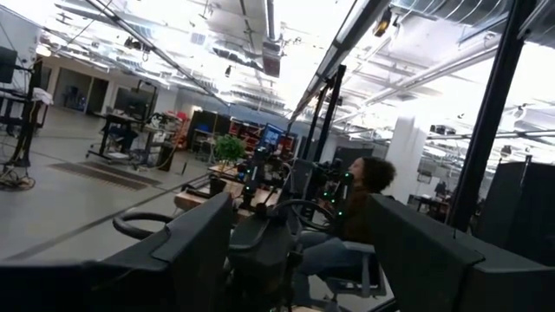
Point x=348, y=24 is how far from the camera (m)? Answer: about 2.21 meters
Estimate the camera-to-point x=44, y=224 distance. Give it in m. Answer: about 2.44 meters
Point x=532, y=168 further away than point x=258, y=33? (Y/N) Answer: N
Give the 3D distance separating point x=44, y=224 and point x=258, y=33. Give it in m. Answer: about 3.67 meters
